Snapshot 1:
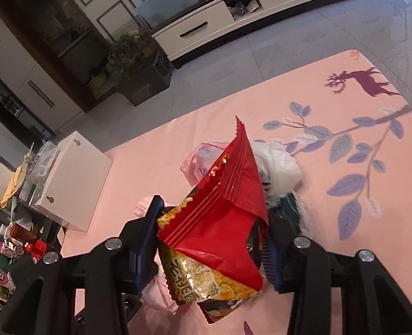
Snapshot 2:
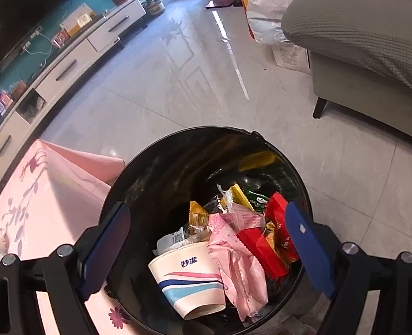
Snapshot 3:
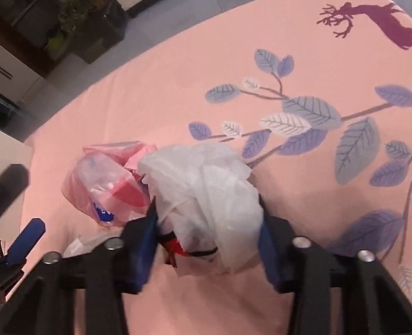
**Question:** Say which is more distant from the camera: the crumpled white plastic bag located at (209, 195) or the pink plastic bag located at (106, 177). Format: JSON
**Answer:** {"estimate": "pink plastic bag"}

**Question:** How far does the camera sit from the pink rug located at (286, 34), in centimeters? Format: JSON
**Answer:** {"estimate_cm": 16.3}

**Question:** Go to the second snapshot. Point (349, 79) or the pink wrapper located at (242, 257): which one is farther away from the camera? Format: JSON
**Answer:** {"estimate": "point (349, 79)"}

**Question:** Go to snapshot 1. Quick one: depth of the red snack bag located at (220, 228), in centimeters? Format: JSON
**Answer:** {"estimate_cm": 9.9}

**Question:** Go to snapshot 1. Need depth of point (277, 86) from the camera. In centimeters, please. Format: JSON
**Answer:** {"estimate_cm": 36.0}

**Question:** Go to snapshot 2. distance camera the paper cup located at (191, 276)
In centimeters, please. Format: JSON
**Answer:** {"estimate_cm": 22.9}

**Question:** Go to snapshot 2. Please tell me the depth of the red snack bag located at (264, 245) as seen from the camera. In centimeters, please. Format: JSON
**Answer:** {"estimate_cm": 18.3}

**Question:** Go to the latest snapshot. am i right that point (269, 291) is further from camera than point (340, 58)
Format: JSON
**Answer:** {"estimate": false}

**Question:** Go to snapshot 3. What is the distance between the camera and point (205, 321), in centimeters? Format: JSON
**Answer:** {"estimate_cm": 12.2}

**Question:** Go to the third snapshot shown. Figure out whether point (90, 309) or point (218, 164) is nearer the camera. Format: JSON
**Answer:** {"estimate": "point (90, 309)"}

